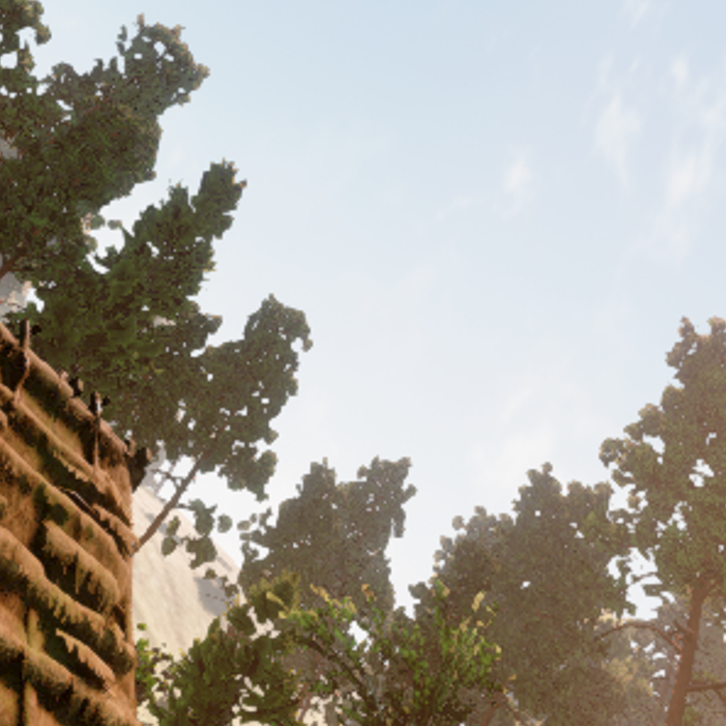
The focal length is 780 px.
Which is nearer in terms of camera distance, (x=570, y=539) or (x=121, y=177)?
(x=121, y=177)

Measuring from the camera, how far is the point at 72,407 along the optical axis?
548 inches

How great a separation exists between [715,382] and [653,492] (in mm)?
10906

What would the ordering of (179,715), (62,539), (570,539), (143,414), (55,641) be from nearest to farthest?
(55,641) → (62,539) → (179,715) → (143,414) → (570,539)

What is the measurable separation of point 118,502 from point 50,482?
1483 millimetres

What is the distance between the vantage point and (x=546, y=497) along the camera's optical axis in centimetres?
7410

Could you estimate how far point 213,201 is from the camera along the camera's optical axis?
55.7m

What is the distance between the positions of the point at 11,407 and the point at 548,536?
2570 inches

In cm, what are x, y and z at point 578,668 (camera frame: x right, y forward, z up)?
(1644, 6364, -2210)

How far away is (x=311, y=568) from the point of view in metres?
65.1

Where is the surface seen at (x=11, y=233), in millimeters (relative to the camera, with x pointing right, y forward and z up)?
(-19570, 44092, 7588)

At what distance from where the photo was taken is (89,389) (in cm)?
5216

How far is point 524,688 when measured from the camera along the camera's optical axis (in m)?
64.5

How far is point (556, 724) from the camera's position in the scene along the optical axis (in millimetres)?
63545

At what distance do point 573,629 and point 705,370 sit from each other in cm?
2449

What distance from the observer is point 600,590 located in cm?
6928

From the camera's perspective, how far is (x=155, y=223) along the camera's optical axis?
2121 inches

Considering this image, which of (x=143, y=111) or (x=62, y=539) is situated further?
(x=143, y=111)

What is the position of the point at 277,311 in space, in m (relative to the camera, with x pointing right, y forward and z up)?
(-6.60, 62.59, 4.57)

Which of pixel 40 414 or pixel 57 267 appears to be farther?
pixel 57 267

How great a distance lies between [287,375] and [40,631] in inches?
1973

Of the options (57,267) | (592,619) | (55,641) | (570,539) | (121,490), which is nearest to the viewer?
(55,641)

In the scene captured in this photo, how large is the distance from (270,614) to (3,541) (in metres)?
32.5
